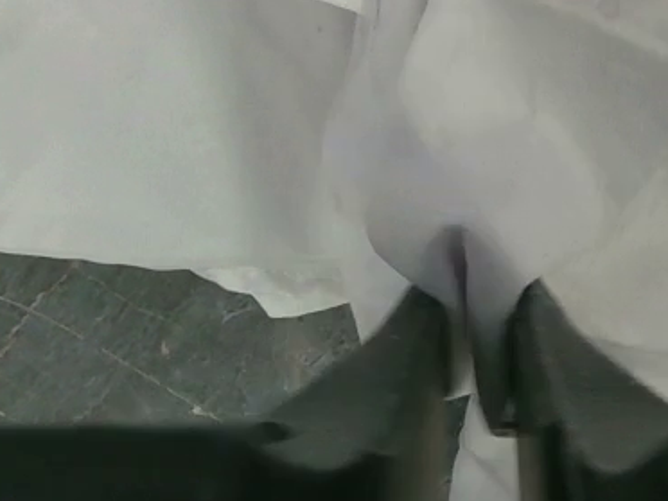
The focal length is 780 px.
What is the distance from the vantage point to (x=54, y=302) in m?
0.203

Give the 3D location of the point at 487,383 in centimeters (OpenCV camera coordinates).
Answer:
(2.7, 2.3, 13.4)

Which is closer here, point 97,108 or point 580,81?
point 580,81

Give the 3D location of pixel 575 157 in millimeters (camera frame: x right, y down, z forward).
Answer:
(43, -16, 132)

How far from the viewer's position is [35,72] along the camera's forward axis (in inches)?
6.35

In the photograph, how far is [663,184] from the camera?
137mm

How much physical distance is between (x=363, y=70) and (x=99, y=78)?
54mm

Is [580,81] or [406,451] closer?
[406,451]

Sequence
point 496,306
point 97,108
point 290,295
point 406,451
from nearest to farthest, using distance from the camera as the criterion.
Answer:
point 406,451 → point 496,306 → point 97,108 → point 290,295

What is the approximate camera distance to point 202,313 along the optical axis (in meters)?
0.202

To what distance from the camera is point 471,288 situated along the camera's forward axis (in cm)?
13.0

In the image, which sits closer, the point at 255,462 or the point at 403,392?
the point at 255,462

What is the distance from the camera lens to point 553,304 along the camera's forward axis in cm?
11.9

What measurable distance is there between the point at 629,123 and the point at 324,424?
8.6 centimetres

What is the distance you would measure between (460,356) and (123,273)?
0.336ft

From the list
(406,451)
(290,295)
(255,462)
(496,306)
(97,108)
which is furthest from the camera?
(290,295)

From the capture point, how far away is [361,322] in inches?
5.76

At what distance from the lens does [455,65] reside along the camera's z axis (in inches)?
5.16

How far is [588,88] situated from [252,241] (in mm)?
78

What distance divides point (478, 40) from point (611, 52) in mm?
24

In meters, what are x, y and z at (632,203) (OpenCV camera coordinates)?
(0.055, -0.008, 0.137)

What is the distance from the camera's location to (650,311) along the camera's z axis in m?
0.143
